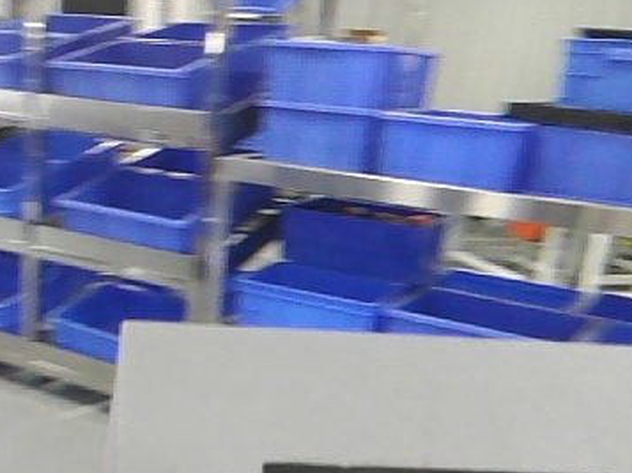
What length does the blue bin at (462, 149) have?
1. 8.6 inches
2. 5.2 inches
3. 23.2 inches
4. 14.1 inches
4.
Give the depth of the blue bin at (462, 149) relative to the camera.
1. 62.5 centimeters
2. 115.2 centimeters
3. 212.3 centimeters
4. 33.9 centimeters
3.
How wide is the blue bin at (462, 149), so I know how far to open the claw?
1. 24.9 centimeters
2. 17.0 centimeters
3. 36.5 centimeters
2.
